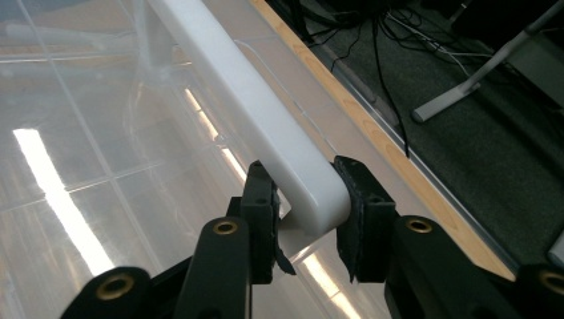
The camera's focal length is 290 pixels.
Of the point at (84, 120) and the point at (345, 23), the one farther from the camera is the point at (345, 23).
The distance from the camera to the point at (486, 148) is 1.36 m.
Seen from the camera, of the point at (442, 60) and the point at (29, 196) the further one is the point at (442, 60).
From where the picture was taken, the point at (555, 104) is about 1.54 m away.
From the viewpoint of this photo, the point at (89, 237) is 0.28 m away.
